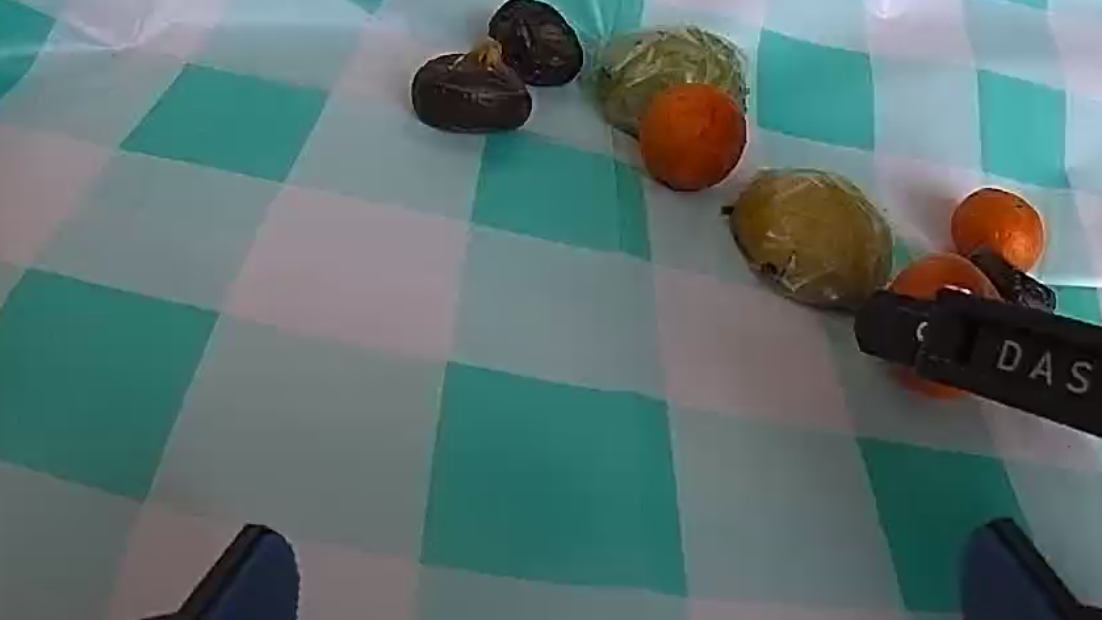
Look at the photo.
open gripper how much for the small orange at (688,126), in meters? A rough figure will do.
0.04 m
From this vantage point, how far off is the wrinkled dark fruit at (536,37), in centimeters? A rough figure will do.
31 cm
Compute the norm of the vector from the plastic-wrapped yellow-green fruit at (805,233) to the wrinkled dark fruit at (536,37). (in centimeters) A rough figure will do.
13 cm
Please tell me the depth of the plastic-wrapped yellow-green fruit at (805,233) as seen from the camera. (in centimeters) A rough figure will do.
26 cm
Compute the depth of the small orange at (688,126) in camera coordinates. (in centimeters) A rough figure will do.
27 cm
